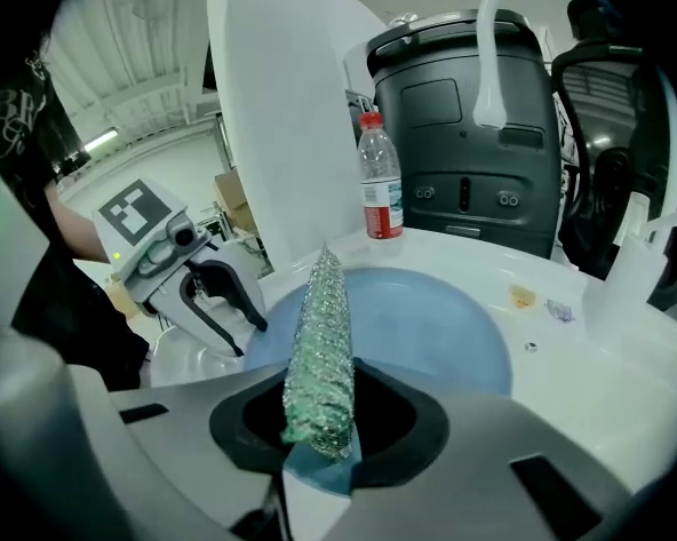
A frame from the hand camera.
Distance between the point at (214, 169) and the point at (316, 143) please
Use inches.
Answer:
About 122.6 in, straight-line.
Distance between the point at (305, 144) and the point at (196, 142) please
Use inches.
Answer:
About 128.8 in, straight-line.
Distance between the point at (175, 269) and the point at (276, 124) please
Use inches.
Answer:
About 11.7 in, straight-line.
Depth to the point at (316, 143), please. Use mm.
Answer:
Roughly 310 mm.
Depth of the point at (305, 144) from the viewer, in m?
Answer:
Close to 0.297 m.
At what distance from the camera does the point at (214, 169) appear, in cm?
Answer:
Estimated at 223.6 cm.
